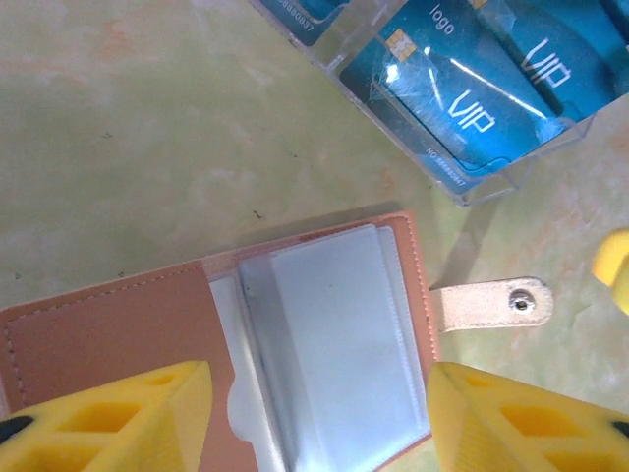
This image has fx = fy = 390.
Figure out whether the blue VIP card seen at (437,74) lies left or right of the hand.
right
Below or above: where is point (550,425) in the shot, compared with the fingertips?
Below
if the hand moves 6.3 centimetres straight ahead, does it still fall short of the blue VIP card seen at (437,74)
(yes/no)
Yes
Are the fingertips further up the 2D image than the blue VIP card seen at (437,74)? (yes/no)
No
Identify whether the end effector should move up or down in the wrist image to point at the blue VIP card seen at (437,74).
up
